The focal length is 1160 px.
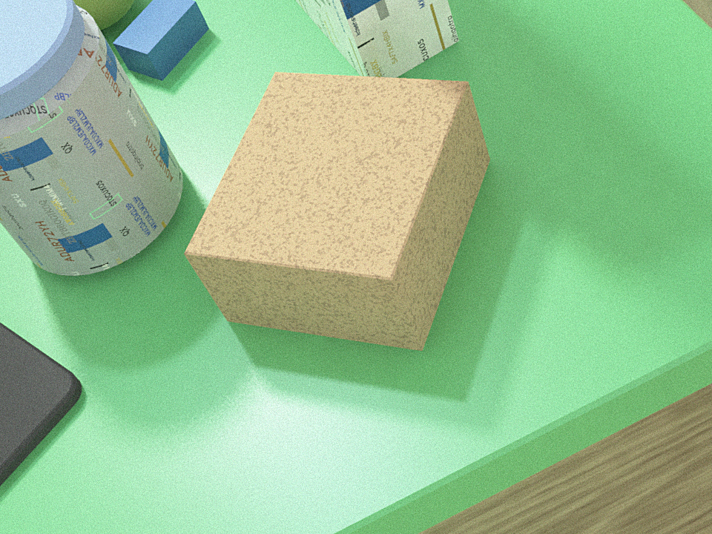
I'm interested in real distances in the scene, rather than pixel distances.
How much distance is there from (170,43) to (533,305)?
27.4cm

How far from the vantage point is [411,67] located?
600 mm

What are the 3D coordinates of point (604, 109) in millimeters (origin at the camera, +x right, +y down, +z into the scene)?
(117, -74, 548)

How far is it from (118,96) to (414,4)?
0.153 m

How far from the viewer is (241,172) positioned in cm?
51.3

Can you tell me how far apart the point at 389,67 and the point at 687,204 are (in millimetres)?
172

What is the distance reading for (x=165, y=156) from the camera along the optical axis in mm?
571

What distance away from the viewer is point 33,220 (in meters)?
0.537

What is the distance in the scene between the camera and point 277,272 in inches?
18.90

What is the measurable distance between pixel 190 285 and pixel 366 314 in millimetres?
109

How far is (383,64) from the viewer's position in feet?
1.935

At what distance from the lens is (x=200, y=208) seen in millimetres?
583

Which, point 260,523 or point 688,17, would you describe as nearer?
point 260,523

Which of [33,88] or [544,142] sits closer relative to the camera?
[33,88]

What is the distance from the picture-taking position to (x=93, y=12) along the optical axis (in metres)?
0.662

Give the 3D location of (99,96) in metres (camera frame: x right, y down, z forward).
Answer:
(-0.113, -0.075, 0.513)

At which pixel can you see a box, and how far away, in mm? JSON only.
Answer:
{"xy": [344, 207], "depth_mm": 484}

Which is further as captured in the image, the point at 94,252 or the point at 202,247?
the point at 94,252
